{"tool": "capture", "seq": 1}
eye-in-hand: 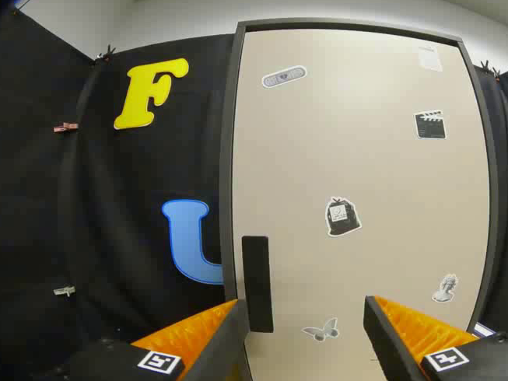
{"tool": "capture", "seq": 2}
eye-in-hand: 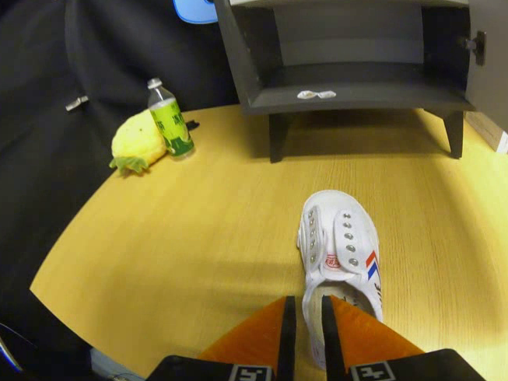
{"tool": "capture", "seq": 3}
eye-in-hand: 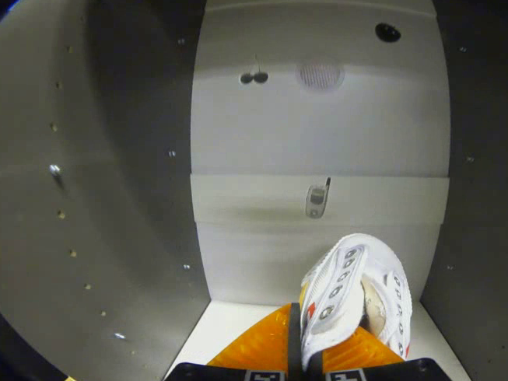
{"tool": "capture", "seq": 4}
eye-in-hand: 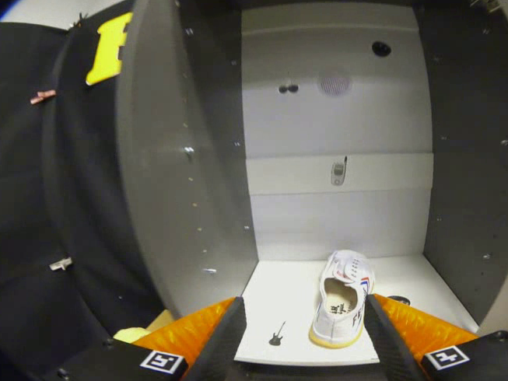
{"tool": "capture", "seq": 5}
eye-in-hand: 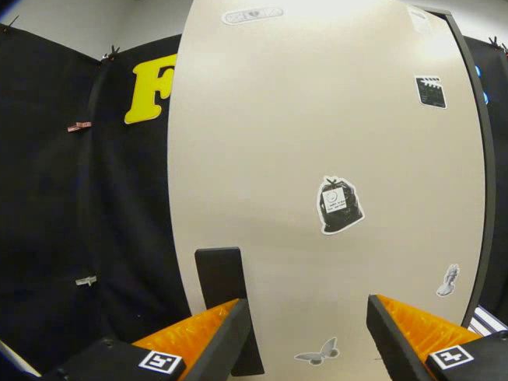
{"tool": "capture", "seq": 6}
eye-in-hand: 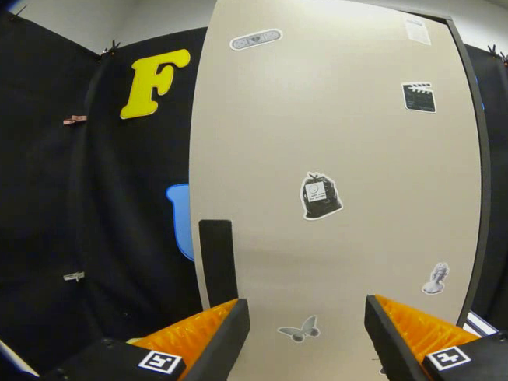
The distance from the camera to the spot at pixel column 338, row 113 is 0.24 meters.
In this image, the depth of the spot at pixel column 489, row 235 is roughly 0.62 meters.
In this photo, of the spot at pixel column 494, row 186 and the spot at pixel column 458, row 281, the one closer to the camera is the spot at pixel column 458, row 281.
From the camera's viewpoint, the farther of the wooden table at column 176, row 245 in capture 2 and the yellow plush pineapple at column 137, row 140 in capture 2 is the yellow plush pineapple.
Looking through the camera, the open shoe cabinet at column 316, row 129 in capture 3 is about 0.29 meters away.
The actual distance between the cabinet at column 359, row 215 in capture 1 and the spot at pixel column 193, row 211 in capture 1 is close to 0.60 meters.
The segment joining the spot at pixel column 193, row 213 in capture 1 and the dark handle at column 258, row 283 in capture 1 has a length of 0.53 meters.
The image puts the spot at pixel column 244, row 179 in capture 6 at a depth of 0.25 meters.
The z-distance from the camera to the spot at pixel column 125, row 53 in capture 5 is 0.86 meters.
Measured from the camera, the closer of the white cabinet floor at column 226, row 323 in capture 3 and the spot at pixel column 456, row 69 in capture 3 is the spot at pixel column 456, row 69 in capture 3.
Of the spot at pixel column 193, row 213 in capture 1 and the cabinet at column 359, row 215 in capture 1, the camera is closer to the cabinet at column 359, row 215 in capture 1.
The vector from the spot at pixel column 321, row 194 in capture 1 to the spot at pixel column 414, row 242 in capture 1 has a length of 0.13 meters.
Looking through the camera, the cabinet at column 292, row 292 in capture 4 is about 0.38 meters away.
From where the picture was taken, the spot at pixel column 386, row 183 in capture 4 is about 0.41 meters away.
